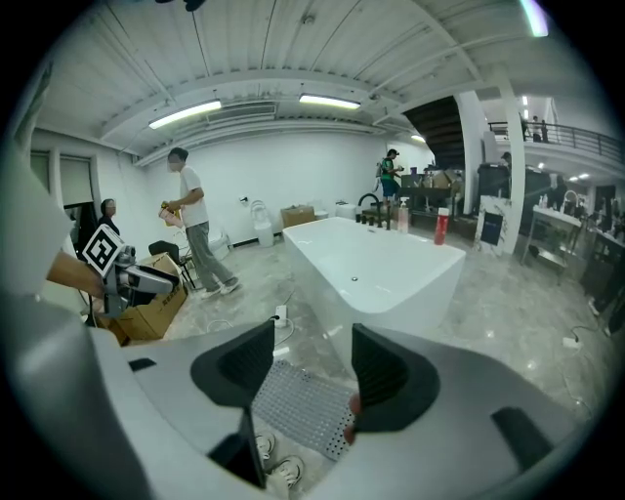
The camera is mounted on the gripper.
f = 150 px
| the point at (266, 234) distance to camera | 2.94 m. |
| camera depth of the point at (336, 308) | 0.59 m. |
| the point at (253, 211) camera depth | 3.09 m. |
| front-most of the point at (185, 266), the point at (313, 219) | The point at (185, 266). |
